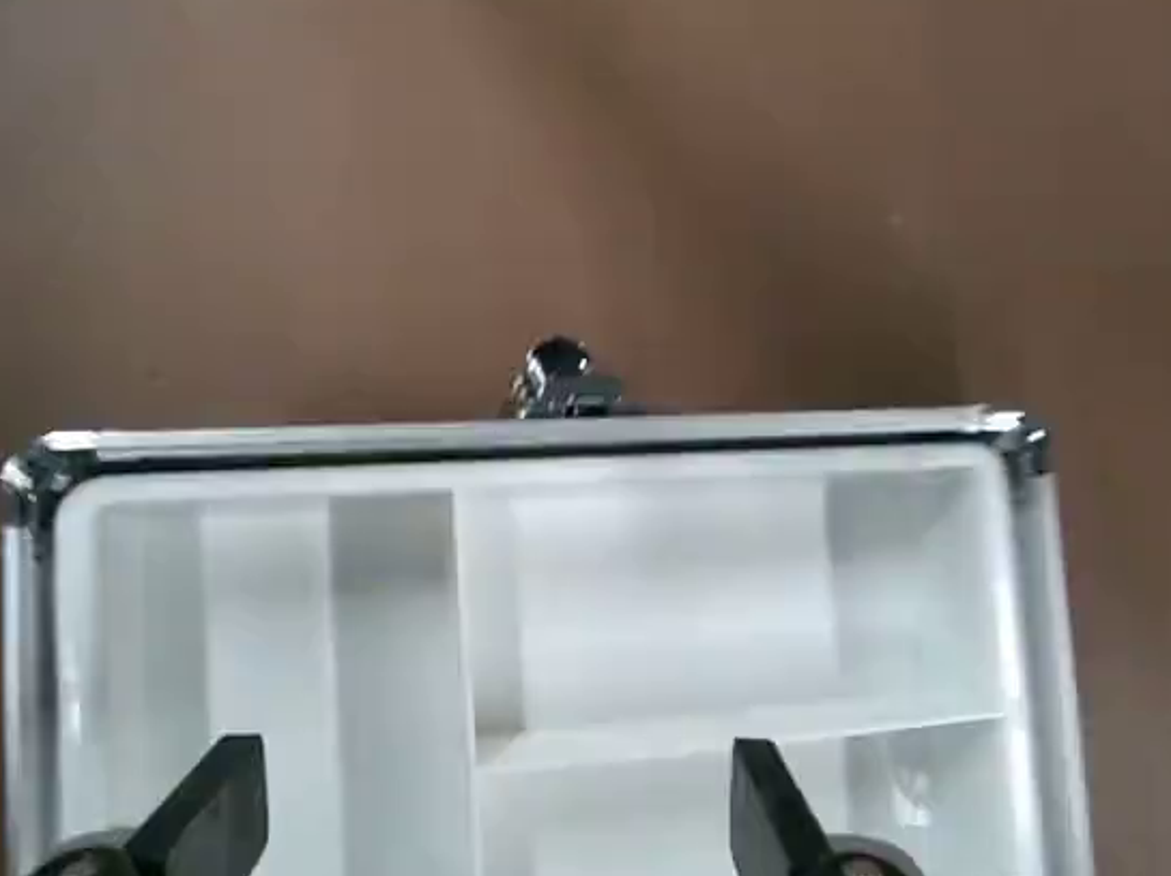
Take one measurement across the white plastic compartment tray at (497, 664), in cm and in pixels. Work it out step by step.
Physical size: about 23.8 cm
Opposite edges: (53, 739), (1030, 707)
Apparent size = sqrt((1030 - 53)^2 + (739 - 707)^2) = 978 px
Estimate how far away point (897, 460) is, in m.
0.218
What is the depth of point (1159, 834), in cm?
35.0
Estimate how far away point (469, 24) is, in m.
0.323
